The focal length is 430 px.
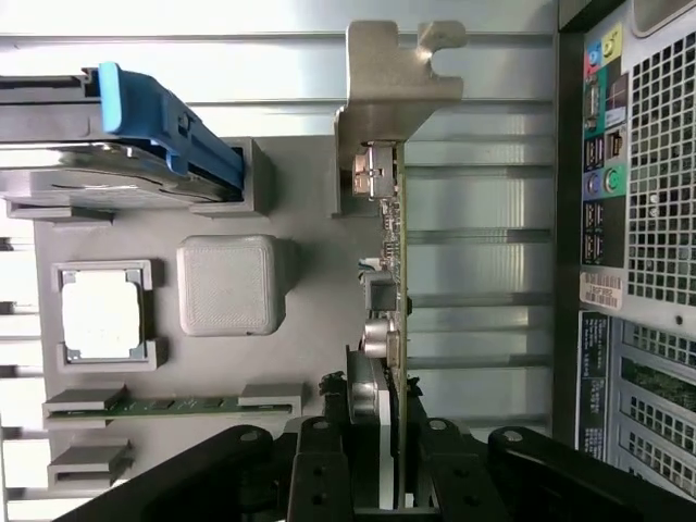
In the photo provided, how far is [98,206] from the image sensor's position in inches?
8.74

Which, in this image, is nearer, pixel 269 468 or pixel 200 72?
pixel 269 468

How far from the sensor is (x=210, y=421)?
26.4 centimetres

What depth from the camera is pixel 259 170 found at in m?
0.23

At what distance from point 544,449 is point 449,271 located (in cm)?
17.6

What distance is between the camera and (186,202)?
22.1 centimetres

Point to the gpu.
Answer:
(390, 273)

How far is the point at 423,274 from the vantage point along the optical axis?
0.879ft

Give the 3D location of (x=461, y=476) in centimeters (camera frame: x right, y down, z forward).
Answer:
(2.3, 4.3, 8.6)

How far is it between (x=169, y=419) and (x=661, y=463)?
27.5cm

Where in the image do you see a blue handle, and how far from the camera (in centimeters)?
(164, 119), 11.3 centimeters

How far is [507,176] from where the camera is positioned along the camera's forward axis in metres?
0.26

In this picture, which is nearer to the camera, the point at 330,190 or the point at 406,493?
the point at 406,493

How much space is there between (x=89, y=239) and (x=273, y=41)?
16.3 centimetres

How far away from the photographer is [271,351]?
0.862 ft

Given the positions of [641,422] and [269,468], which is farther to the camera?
[641,422]

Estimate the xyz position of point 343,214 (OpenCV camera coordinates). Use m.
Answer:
(-0.002, -0.030, 0.249)

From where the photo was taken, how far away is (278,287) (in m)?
0.12

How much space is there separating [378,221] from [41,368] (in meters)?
0.23
